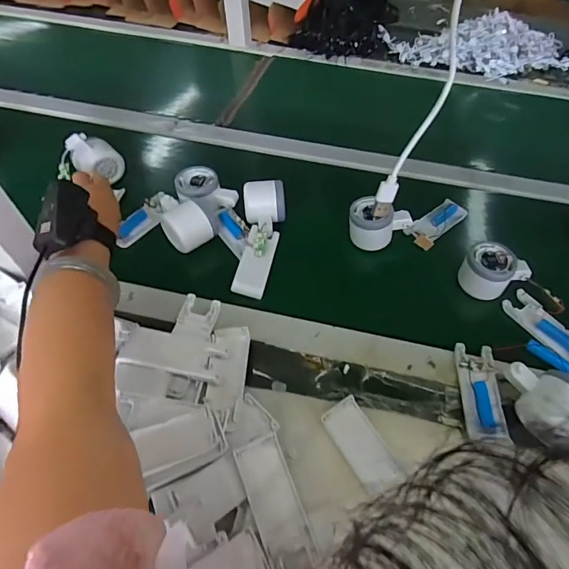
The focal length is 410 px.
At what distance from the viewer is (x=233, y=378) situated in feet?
1.400

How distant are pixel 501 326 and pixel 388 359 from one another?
0.155 meters

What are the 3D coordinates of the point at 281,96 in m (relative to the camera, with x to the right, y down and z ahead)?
(-0.006, -0.445, 0.928)

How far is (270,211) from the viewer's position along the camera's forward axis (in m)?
0.543

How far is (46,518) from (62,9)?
1222 millimetres

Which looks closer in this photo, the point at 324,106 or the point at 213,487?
the point at 213,487

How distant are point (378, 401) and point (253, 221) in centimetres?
28.0

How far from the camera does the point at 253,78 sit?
2.666ft

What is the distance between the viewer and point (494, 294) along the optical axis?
0.485m

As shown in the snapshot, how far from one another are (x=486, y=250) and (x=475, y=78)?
0.564 meters

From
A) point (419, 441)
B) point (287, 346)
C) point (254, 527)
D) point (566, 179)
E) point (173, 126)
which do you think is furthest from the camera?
point (566, 179)

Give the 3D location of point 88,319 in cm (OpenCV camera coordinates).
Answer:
(-15.1, 2.6, 33.6)

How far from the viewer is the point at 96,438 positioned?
28.2cm

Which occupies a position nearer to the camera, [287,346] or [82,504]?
[82,504]

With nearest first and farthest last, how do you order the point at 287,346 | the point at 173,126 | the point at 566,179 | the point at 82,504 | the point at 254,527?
1. the point at 82,504
2. the point at 254,527
3. the point at 287,346
4. the point at 173,126
5. the point at 566,179

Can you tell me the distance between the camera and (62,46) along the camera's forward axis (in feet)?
5.579

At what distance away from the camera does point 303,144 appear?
0.698 meters

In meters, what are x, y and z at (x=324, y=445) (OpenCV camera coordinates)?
(0.039, 0.148, 0.389)

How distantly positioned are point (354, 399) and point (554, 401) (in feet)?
0.610

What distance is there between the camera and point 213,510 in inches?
13.79

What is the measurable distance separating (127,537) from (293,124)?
0.905 m

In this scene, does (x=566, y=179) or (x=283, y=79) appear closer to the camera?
(x=566, y=179)

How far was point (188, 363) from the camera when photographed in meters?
0.435
